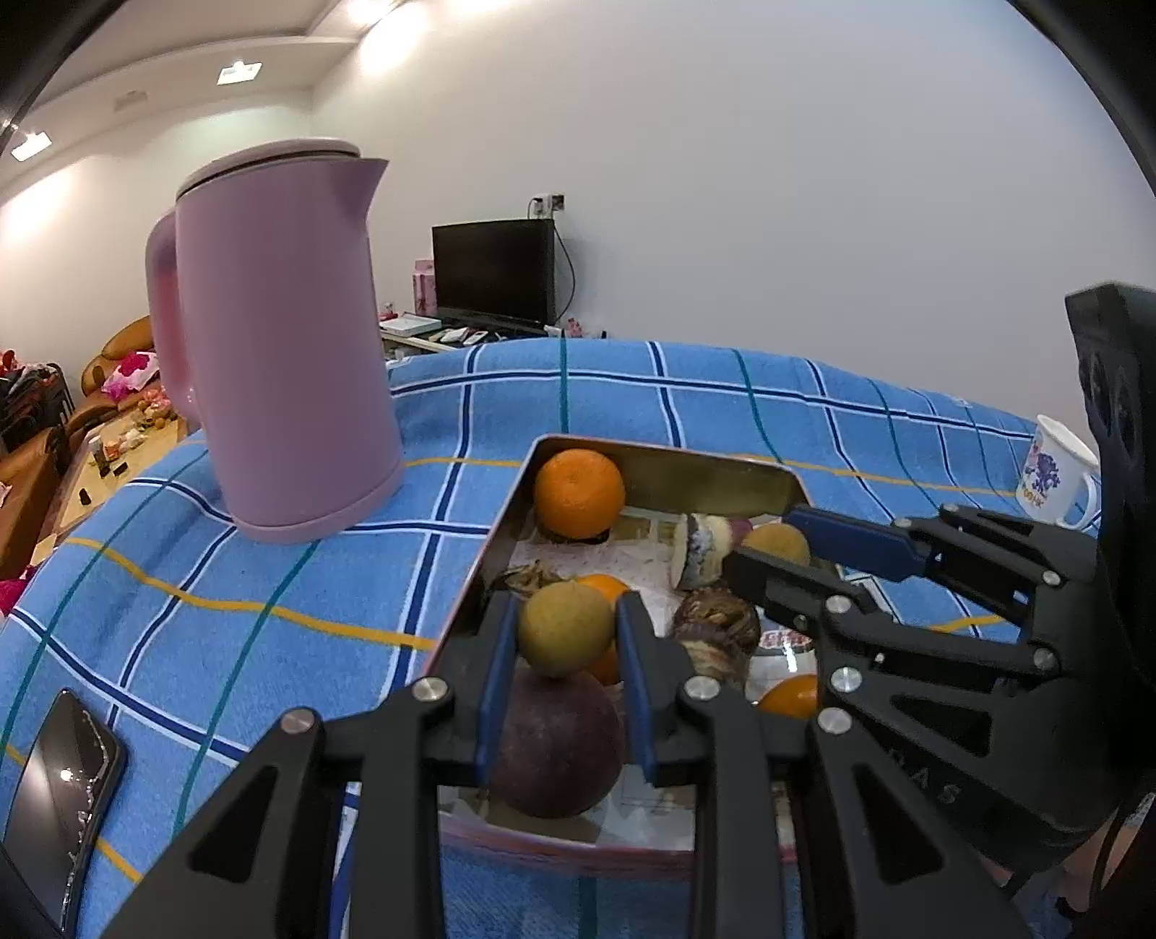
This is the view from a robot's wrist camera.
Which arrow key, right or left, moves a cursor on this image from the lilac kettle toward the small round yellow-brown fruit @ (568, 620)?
right
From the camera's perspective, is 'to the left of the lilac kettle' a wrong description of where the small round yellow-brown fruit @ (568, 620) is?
yes
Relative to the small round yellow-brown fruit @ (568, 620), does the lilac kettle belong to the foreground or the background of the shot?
the background
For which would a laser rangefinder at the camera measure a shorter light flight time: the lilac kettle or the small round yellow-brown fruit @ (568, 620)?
the small round yellow-brown fruit
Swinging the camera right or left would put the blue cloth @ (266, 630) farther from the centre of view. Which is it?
right
